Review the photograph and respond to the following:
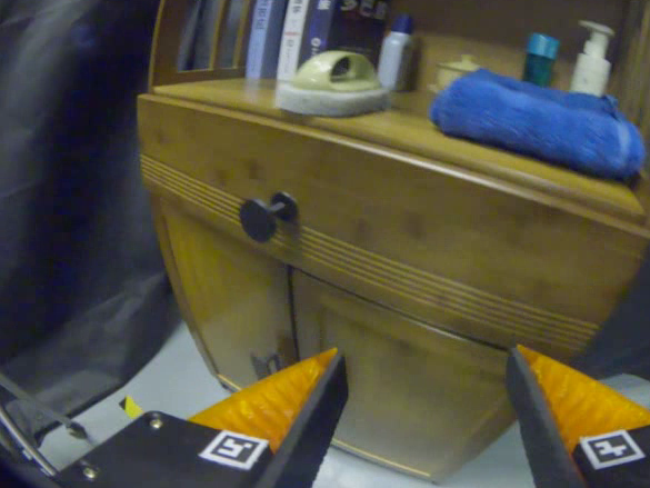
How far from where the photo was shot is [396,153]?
23.7cm

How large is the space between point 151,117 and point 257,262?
0.243 m

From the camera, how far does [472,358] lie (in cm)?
29.2

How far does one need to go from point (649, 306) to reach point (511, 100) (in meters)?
0.703

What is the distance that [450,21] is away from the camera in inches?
17.99

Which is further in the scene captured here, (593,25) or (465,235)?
(593,25)

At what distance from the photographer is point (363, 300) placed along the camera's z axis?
324 millimetres

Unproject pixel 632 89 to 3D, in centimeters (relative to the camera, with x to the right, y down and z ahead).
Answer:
(30.2, -18.5, 23.9)

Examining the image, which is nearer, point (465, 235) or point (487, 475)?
point (465, 235)

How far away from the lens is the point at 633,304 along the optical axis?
56.5 centimetres

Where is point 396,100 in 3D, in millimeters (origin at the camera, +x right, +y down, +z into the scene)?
(79, -203, 413)

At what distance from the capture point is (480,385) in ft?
1.010

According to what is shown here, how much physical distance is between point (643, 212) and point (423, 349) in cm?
23.2

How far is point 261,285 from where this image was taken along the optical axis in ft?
1.383

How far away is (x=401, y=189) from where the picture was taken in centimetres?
24.1

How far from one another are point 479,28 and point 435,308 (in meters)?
0.495

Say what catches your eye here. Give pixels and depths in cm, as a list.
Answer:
- counter (392, 128): 27.4 cm
- blue cap (403, 26): 43.1 cm

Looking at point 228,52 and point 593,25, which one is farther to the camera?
point 228,52
